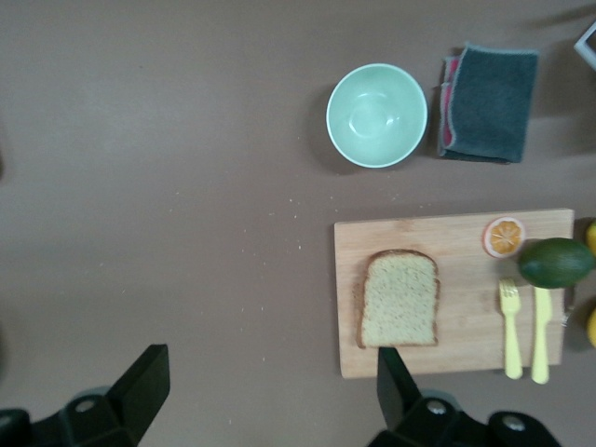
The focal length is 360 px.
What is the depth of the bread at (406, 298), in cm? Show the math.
Real size ≈ 10.5 cm
Edge pixels: (363, 297), (438, 300)
Size in the image = sqrt((438 - 363)^2 + (300 - 297)^2) = 75 px
Depth = focal length * real size / size in the image = 360 * 10.5 / 75 = 50.4 cm
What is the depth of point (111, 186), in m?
0.500
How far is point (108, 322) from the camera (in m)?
0.542
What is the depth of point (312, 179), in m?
0.496
